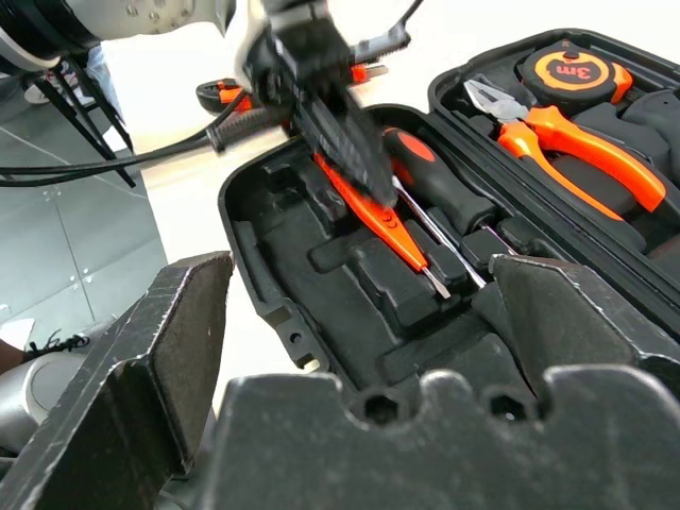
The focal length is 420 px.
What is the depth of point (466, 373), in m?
0.170
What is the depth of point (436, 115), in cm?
25.8
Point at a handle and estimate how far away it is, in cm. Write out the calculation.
Location: (423, 172)
Opposite edges: (418, 198), (447, 165)
Apparent span = sqrt((447 - 418)^2 + (198 - 165)^2) = 44 px
Actual span ≈ 2.3 cm
Depth = focal length * actual span / apparent span = 420 * 2.3 / 44 = 22.0 cm
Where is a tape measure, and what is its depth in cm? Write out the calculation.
Location: (570, 79)
Opposite edges: (527, 59), (616, 102)
Apparent span = sqrt((616 - 527)^2 + (102 - 59)^2) = 99 px
Actual span ≈ 6.0 cm
Depth = focal length * actual span / apparent span = 420 * 6.0 / 99 = 25.5 cm
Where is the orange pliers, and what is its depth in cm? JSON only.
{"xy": [532, 132], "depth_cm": 23.1}
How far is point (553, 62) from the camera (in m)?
0.268
